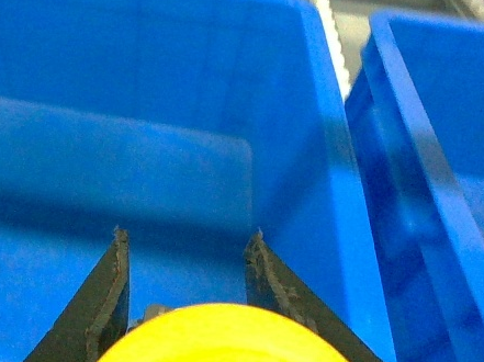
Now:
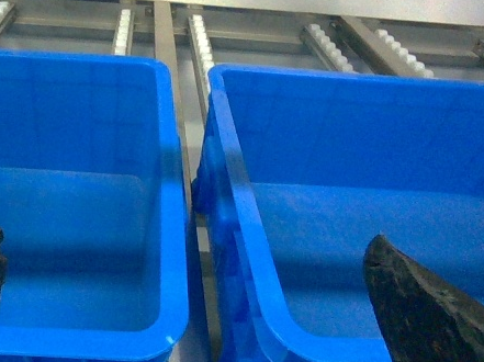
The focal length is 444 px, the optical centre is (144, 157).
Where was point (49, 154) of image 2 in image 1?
[146, 103]
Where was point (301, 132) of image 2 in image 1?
[470, 108]
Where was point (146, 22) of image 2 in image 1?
out of view
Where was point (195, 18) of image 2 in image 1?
out of view
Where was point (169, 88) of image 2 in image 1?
[321, 36]
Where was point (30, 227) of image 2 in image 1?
[119, 187]
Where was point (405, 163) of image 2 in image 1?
out of view
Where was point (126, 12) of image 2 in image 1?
out of view
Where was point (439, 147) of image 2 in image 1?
out of view
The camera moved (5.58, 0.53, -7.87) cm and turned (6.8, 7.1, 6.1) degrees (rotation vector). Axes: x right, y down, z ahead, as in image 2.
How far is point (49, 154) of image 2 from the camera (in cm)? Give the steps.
In image 1: (146, 103)
Lens distortion: small
Corrected for the turn = (146, 103) rotated by (-6.8, -7.1, -6.1) degrees = (88, 159)
Shift in x = 88 - 49 = 39 px
Pixels from centre = 88 - 144 = -56 px
Depth = (focal length × move right - pixels from centre × move ahead) / shift = (444 × 5.58 - (-56) × (-7.87)) / 39 = (2477.52 - 440.72) / 39 = 2036.8 / 39 = 52.2 cm
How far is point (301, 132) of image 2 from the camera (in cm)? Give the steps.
In image 1: (470, 108)
Lens distortion: small
Corrected for the turn = (470, 108) rotated by (-6.8, -7.1, -6.1) degrees = (386, 134)
Shift in x = 386 - 301 = 85 px
Pixels from centre = 386 - 144 = 242 px
Depth = (focal length × move right - pixels from centre × move ahead) / shift = (444 × 5.58 - 242 × (-7.87)) / 85 = (2477.52 - (-1904.54)) / 85 = 4382.06 / 85 = 51.6 cm
